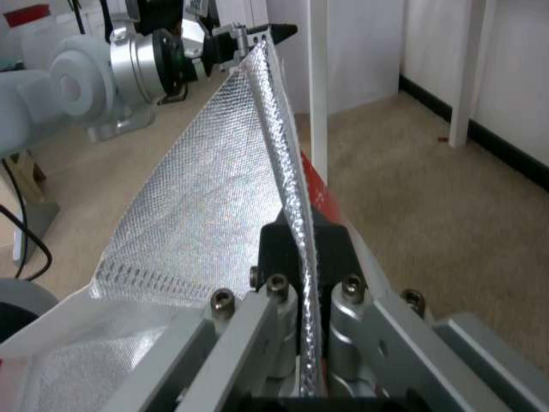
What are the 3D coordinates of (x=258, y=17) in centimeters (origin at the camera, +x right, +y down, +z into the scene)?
(-6.6, -54.1, 104.5)

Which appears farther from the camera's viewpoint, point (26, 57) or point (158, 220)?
point (26, 57)

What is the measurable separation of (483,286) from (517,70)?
1.745 ft

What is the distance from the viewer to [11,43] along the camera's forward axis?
2492 millimetres

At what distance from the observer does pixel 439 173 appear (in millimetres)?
937

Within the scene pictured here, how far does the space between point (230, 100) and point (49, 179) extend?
1.737 meters

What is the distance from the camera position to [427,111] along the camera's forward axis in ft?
3.968

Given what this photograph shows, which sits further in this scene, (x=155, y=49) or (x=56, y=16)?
(x=56, y=16)

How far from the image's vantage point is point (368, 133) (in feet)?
3.928

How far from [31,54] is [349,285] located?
3467mm

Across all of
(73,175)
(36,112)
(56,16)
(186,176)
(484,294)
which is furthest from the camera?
(56,16)

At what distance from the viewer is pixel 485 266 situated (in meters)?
0.682

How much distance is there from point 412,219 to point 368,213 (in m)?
0.130

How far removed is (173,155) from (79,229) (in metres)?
1.173

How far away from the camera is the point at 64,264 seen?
0.971m

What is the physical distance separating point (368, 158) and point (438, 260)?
1.453ft

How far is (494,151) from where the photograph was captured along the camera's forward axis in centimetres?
93.7

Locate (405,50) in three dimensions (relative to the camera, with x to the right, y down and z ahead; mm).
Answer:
(617, -558, 1299)

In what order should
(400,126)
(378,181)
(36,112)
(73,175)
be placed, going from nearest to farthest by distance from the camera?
(36,112)
(378,181)
(400,126)
(73,175)

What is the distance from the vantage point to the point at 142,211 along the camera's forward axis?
0.173 metres

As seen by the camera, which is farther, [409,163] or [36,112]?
[409,163]

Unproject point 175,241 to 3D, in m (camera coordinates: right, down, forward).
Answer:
(-0.063, 0.016, 0.174)

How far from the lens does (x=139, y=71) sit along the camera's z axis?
0.352 metres
